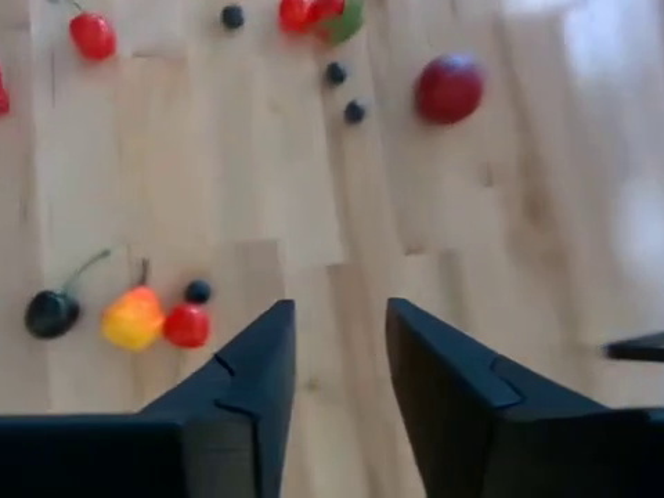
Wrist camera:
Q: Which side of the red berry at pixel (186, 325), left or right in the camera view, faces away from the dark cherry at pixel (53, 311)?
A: right
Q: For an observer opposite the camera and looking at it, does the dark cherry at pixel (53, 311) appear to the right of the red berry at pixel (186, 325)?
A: yes
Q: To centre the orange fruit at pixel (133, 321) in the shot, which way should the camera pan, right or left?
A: left
